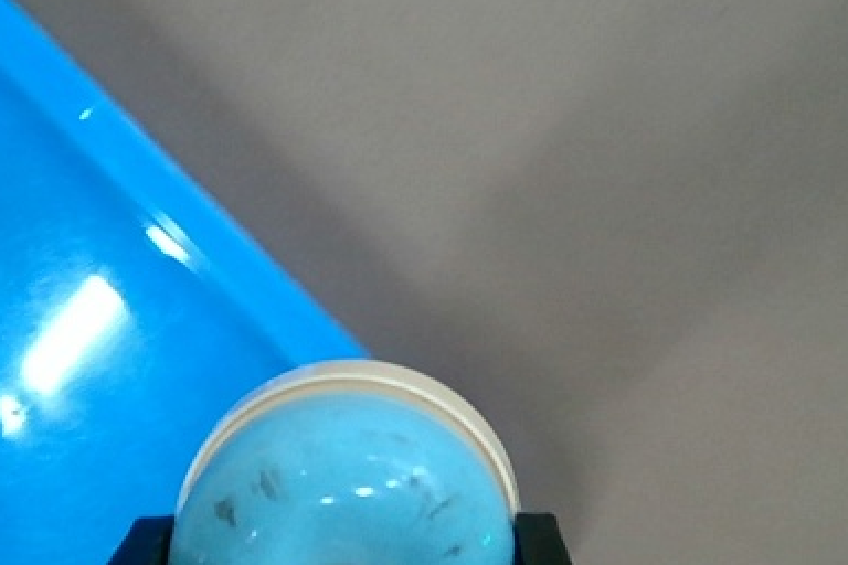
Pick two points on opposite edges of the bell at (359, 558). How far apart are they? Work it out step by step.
Physical size ~ 5.4 cm
Edge pixels: (171, 552), (513, 563)
Apparent size = sqrt((513 - 171)**2 + (563 - 552)**2) = 342 px
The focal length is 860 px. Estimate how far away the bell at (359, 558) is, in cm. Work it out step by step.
Distance = focal length * physical size / apparent size = 860 * 5.4 / 342 = 13.6 cm
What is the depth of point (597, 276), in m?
0.248
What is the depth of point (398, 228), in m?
0.249
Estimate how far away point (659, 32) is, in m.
0.238
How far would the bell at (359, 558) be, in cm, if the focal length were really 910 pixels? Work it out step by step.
Distance = focal length * physical size / apparent size = 910 * 5.4 / 342 = 14.4 cm
